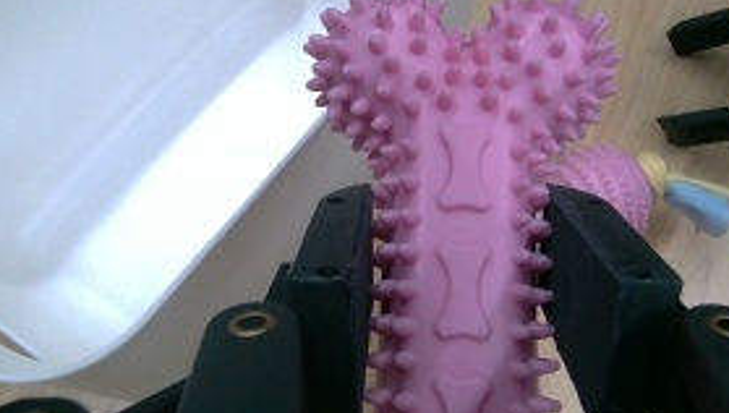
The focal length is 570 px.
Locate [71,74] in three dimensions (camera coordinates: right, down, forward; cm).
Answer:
(-15.3, -6.9, 30.6)

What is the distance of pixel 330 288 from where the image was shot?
72 mm

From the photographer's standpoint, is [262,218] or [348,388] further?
[262,218]

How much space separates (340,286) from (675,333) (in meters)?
0.04

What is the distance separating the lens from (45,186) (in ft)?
1.05

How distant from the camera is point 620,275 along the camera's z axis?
6.9cm

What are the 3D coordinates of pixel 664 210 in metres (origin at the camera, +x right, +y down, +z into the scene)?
(0.174, 0.002, 0.316)

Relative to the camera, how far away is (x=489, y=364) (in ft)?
0.25

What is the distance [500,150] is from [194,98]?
0.984 ft

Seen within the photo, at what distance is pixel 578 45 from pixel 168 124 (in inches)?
11.72

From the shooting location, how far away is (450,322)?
0.08m

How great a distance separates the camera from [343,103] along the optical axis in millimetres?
92

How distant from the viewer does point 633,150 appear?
0.33m

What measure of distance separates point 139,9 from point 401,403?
1.009 ft

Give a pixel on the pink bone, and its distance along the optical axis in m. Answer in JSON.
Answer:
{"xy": [463, 184], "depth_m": 0.083}

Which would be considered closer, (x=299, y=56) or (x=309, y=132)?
(x=309, y=132)

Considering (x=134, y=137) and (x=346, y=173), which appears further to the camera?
(x=134, y=137)

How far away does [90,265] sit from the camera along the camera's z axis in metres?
0.31
